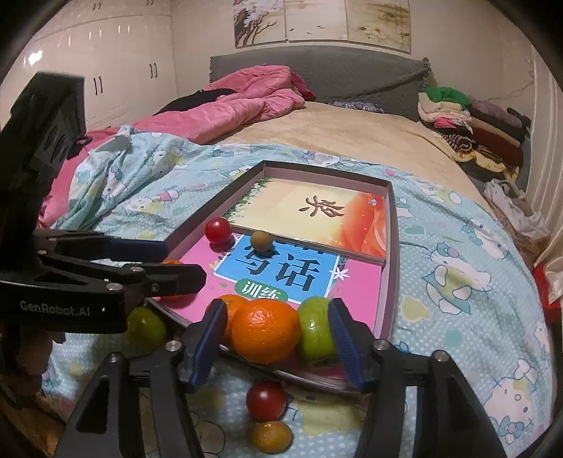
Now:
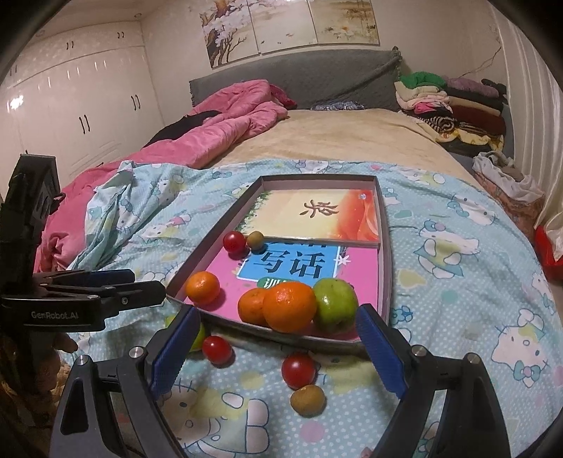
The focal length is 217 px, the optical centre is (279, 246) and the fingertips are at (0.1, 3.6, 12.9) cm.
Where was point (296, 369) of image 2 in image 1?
[263, 399]
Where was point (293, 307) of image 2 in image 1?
[268, 336]
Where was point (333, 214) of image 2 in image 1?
[337, 217]
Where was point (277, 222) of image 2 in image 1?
[271, 214]
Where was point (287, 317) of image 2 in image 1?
[259, 348]
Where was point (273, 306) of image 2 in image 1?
[243, 330]
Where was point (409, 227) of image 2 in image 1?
[420, 247]
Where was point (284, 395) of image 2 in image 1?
[245, 424]
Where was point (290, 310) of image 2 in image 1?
[264, 341]
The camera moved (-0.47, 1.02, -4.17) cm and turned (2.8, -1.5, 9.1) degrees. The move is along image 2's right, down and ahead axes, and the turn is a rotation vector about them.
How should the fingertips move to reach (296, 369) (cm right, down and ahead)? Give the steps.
Match in image 1: (263, 399)
Lens distortion: too large to triangulate
Depth: about 15.4 cm
Right of the camera: about 1.4 cm
Down from the camera: about 9.8 cm
Offset = (right, down, depth) - fingertips = (1.4, 9.8, 15.4) - (0.1, 3.6, 12.9) = (1.3, 6.2, 2.5) cm
Between the fingers? no
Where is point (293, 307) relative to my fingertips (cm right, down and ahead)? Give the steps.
Match in image 1: (268, 336)
Lens distortion: small
With the camera's turn undone = (268, 336) rotated by (-2.8, 1.5, -9.1) degrees = (289, 349)
Disparity in y = 349 - 307 = 42 px
Pixels from centre = 349 - 246 = 103 px
Depth = (focal length * move down - pixels from centre * move ahead) / disparity = (217 * 1.02 - 103 * (-4.17)) / 42 = (221.34 - (-429.51)) / 42 = 650.85 / 42 = 15.5 cm
Right of the camera = (x - centre x) * depth / focal length = (293 - 279) * 15.5 / 217 = 1.0 cm
Down from the camera = (y - centre y) * depth / focal length = (307 - 246) * 15.5 / 217 = 4.4 cm
Offset = (right, down, depth) - fingertips = (1.0, 4.4, 15.5) - (0.1, 3.6, 12.9) = (0.9, 0.8, 2.6) cm
Between the fingers? no
